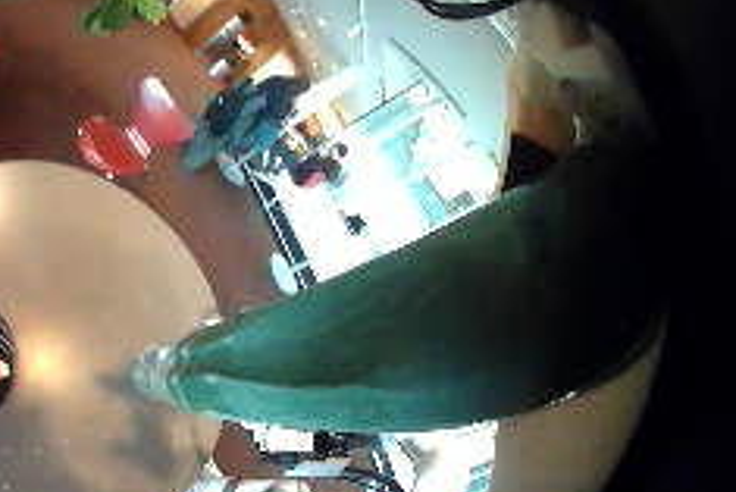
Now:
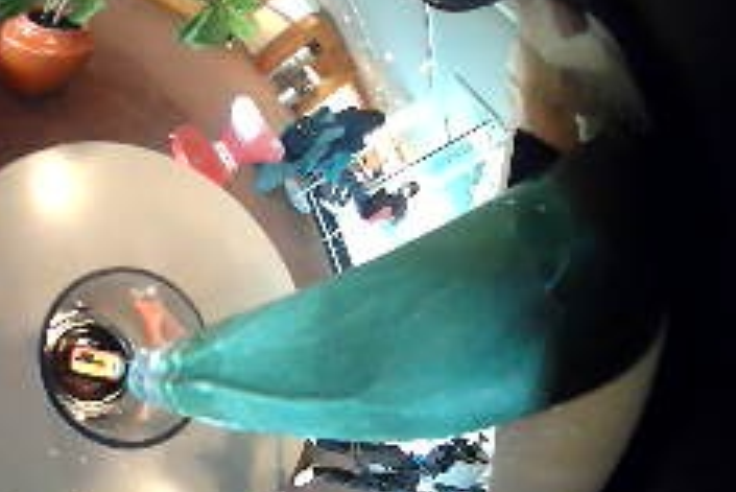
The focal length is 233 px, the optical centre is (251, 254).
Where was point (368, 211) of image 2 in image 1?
[300, 177]
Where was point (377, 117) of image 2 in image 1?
[304, 83]
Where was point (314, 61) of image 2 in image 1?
[246, 31]
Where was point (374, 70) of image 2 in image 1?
[309, 38]
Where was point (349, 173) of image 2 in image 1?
[281, 142]
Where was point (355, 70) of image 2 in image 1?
[290, 38]
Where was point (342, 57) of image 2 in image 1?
[275, 26]
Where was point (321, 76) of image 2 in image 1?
[253, 46]
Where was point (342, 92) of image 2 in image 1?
[276, 61]
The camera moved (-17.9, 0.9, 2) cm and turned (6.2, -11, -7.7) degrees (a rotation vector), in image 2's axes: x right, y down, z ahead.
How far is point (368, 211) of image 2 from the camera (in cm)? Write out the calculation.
In image 1: (300, 177)
Lens distortion: too large to triangulate
Estimated depth ≈ 259.9 cm
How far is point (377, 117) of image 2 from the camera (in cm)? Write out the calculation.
In image 1: (304, 83)
Lens distortion: too large to triangulate
Estimated depth ≈ 208.7 cm
